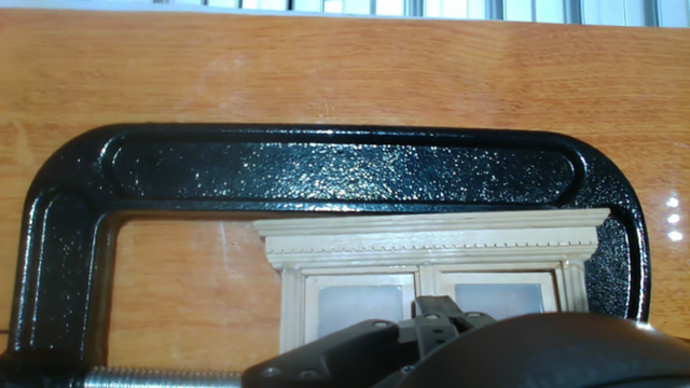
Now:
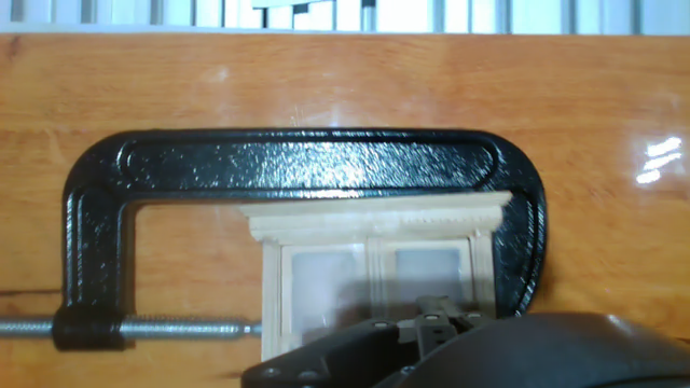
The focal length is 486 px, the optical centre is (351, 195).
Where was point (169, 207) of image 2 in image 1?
[161, 223]
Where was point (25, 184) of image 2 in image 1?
out of view
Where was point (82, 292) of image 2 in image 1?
[36, 332]
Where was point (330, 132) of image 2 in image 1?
[368, 131]
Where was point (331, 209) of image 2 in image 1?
[371, 227]
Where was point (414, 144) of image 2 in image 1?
[476, 149]
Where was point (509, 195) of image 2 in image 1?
[606, 212]
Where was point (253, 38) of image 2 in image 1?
[276, 20]
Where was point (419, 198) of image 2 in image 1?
[488, 215]
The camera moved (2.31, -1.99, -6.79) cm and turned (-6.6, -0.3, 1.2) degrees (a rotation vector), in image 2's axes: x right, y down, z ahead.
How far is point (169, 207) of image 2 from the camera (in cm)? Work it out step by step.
Same point in image 1: (161, 223)
Lens distortion: small
With the camera's turn undone = (161, 223) rotated by (6.6, 0.3, -1.2) degrees = (164, 171)
Shift in y = 171 − 207 = -36 px
Pixels from centre = 171 − 195 = -24 px
Depth = (focal length × move down − pixels from centre × move ahead) / shift = (486 × (-1.99) − (-24) × (-6.79)) / (-36) = (-967.14 − 162.96) / (-36) = -1130.1 / (-36) = 31.4 cm
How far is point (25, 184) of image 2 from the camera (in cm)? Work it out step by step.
Same point in image 1: out of view, so can't triangulate
Depth ≈ 31.2 cm
